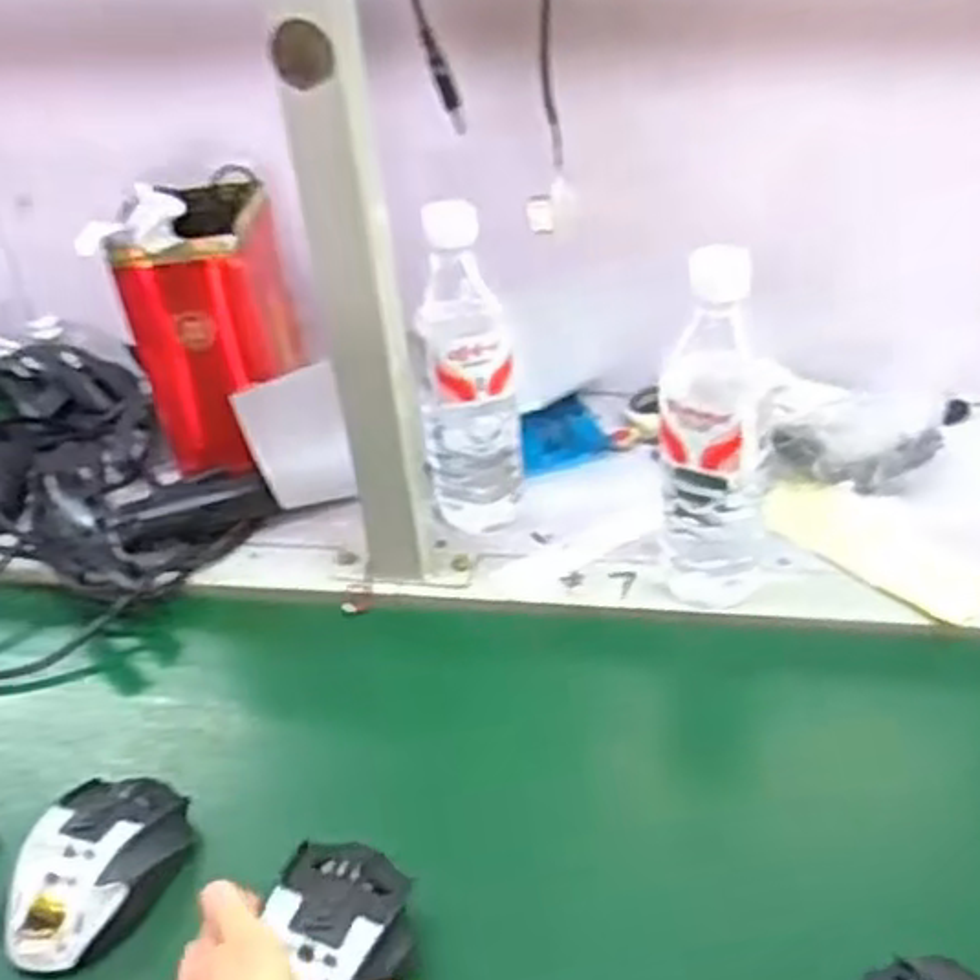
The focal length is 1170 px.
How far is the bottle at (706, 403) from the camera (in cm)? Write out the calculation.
Edges: (712, 244), (712, 608)
Real size ~ 22.2 cm
Apparent size = 608 - 244 = 364 px
Depth = focal length * real size / apparent size = 1170 * 22.2 / 364 = 71.4 cm
